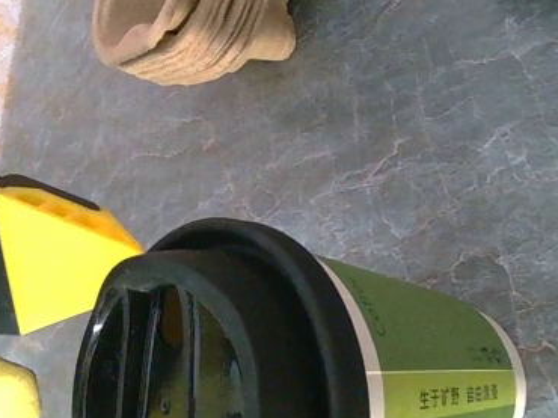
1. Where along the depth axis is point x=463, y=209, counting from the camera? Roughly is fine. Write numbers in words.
twenty-two centimetres
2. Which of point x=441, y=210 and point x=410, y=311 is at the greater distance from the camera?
point x=441, y=210
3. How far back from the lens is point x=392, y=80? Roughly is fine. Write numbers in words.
twenty-six centimetres
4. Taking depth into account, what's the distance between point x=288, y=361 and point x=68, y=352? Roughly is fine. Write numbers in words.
thirty-nine centimetres
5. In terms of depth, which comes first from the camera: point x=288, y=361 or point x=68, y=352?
point x=288, y=361
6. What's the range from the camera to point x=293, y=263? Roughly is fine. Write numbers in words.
thirteen centimetres
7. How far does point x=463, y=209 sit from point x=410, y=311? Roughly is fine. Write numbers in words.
nine centimetres
